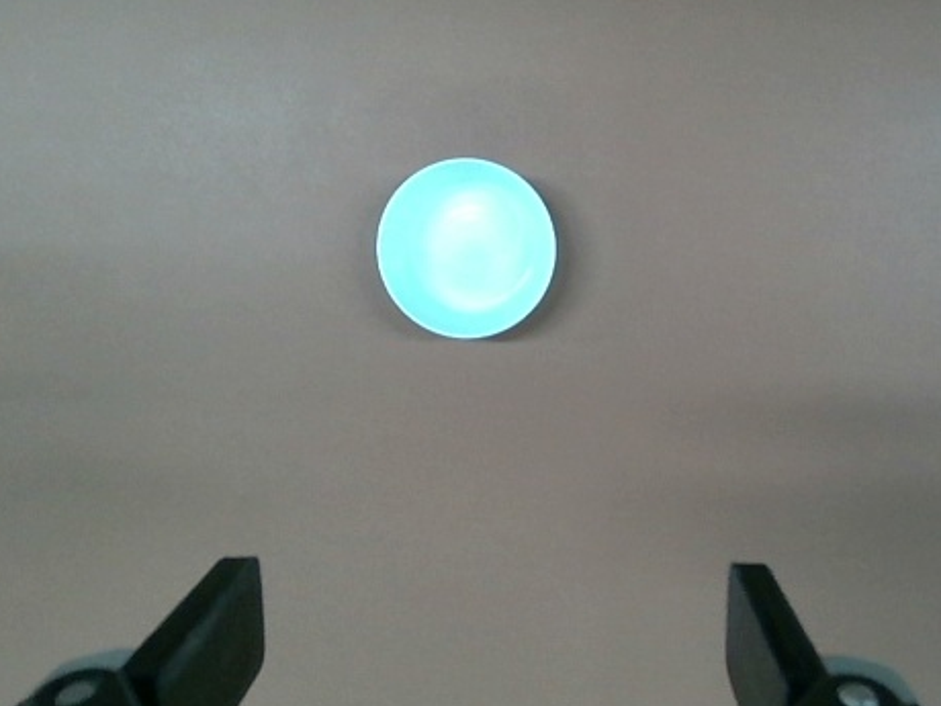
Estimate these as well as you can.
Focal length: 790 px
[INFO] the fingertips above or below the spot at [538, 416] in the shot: below
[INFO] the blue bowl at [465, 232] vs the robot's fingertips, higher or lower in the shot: higher
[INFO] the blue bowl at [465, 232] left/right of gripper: left
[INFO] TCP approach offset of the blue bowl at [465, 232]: 419mm
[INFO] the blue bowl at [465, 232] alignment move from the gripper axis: 50mm to the left / 55mm up
